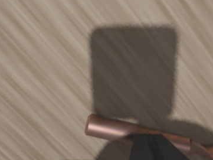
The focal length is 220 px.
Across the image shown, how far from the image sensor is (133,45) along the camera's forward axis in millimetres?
94

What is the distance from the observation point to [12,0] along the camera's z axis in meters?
0.088

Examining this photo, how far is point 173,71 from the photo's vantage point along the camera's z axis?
0.097 metres

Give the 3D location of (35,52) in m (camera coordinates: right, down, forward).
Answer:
(-0.031, -0.012, 0.094)

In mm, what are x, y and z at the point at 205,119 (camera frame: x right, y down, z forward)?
(47, 18, 104)

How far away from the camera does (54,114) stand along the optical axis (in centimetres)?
10.3

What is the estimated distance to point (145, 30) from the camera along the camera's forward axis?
92mm

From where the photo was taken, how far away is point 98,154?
110 millimetres

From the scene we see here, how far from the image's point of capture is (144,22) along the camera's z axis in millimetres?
91

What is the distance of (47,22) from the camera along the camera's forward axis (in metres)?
0.091

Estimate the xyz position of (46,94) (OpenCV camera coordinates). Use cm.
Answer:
(-2.8, 0.7, 10.0)

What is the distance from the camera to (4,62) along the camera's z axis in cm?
9.6
